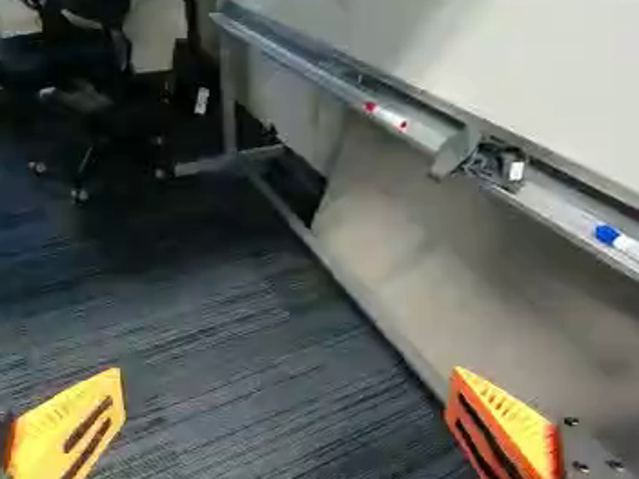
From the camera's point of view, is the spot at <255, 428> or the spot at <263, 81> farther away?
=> spot at <263, 81>
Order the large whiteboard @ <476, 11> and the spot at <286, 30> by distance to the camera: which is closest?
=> large whiteboard @ <476, 11>
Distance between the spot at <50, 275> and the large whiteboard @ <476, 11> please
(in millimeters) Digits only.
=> 1439
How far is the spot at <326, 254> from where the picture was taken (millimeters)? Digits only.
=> 1529
